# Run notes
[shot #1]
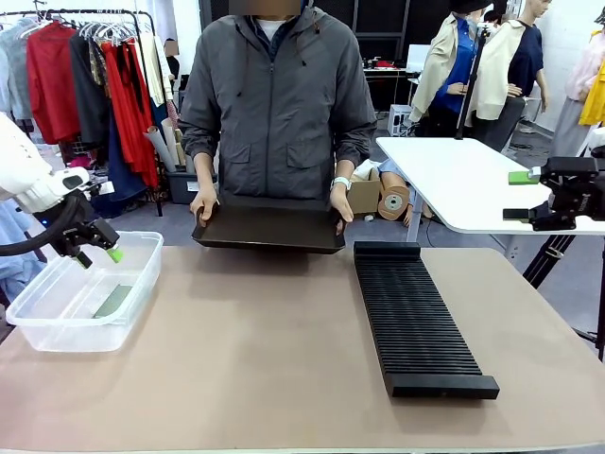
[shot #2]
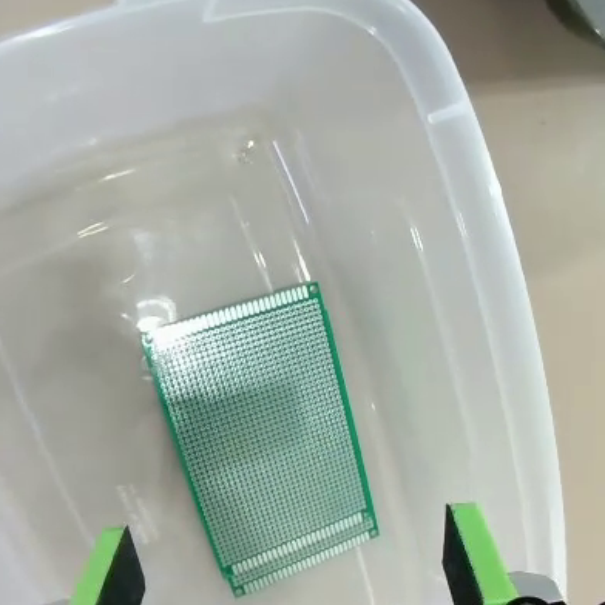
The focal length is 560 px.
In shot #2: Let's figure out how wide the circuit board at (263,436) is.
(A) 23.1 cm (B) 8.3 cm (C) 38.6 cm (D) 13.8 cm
B
